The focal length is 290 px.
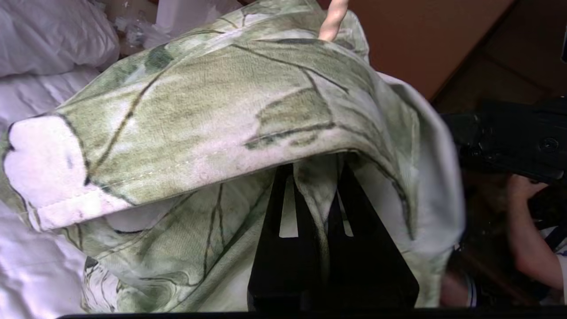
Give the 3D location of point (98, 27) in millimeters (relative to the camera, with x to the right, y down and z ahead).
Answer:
(-611, -451, 940)

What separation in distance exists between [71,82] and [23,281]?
25.32 inches

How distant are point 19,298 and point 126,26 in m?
0.989

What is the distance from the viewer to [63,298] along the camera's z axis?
387 millimetres

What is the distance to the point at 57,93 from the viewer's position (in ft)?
2.452

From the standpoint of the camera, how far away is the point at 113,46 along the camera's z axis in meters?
0.990

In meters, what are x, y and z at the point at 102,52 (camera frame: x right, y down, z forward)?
(-0.602, -0.370, 0.950)

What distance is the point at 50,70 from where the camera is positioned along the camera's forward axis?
0.795 m

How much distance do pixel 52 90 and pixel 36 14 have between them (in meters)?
0.183

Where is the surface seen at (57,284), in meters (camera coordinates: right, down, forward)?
(-0.316, 0.170, 0.398)

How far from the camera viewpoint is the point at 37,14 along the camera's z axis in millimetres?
710

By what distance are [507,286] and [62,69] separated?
1443mm

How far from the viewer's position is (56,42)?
0.759 meters

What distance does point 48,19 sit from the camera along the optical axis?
2.416 feet

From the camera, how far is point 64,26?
785mm

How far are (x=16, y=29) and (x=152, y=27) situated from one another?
51.0 cm

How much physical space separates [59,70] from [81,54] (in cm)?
8.1

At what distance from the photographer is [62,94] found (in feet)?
2.474
